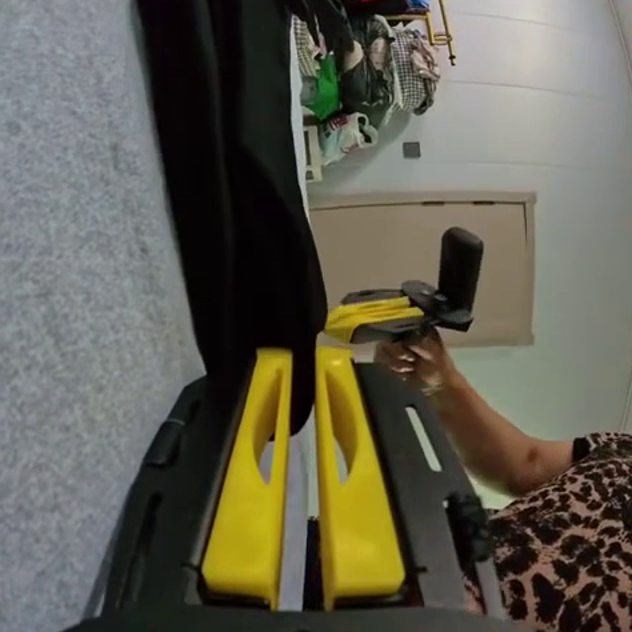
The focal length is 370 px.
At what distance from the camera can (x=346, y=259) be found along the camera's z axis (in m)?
3.010

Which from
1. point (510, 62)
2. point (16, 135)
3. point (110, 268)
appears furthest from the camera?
point (510, 62)

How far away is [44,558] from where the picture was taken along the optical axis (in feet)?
0.287

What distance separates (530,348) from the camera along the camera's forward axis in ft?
9.785

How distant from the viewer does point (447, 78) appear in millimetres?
2625

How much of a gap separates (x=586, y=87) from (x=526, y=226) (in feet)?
4.775

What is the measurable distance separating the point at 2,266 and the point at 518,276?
329.5cm

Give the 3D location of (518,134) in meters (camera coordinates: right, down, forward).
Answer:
(1.633, -1.512, 2.642)

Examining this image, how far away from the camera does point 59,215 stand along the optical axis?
121 mm

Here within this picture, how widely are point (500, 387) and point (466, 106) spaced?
2.398 metres

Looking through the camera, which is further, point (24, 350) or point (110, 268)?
point (110, 268)

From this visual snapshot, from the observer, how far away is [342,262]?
301.2 cm

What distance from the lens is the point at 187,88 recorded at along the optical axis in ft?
0.604

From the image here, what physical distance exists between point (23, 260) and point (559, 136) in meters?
3.592

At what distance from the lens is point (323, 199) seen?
2.934m

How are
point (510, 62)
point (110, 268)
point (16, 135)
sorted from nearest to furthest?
1. point (16, 135)
2. point (110, 268)
3. point (510, 62)

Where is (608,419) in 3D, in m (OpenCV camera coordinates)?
(2.977, 0.948, 3.020)

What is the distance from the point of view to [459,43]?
2545 millimetres

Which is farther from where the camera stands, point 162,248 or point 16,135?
point 162,248

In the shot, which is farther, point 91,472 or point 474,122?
point 474,122

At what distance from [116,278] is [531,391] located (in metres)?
3.631

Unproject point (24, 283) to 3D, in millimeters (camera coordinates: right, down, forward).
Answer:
(-96, -14, 102)

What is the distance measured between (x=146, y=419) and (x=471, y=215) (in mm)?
3084
